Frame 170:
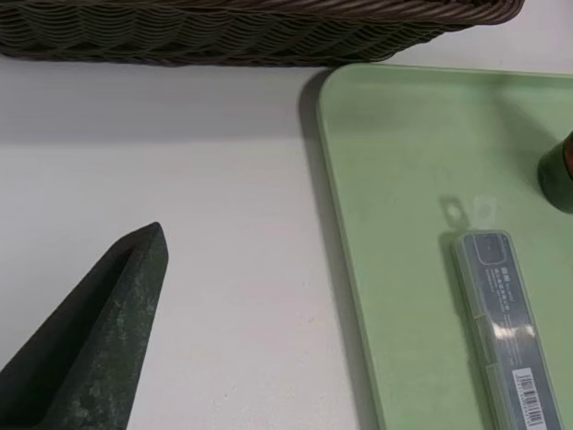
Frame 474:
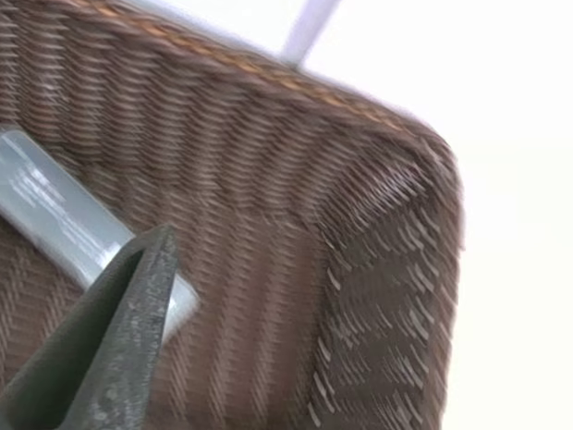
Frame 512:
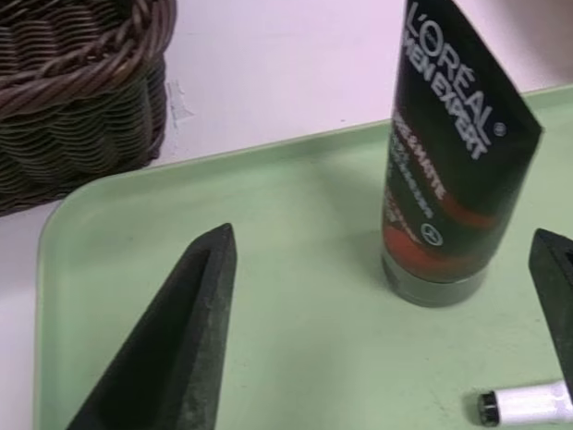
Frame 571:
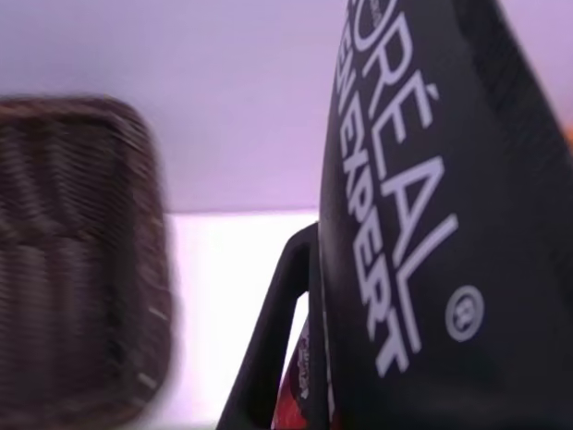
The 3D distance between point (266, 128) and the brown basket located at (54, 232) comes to 15.5 cm.
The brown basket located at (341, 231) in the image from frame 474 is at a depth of 35.9 cm.
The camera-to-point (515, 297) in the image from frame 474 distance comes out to 41.2 cm.
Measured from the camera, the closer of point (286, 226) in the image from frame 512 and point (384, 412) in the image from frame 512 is point (384, 412) in the image from frame 512.
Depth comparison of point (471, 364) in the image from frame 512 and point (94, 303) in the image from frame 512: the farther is point (94, 303) in the image from frame 512.
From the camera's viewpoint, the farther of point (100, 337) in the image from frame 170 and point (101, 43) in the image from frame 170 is point (101, 43) in the image from frame 170.
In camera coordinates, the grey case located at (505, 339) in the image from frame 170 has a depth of 31.3 cm.
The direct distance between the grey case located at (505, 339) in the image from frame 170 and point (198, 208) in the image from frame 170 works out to 18.0 cm.
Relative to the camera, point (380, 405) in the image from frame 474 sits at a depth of 27.5 cm.
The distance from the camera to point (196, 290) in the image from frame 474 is 33.7 cm.
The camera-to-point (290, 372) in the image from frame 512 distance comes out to 24.7 cm.
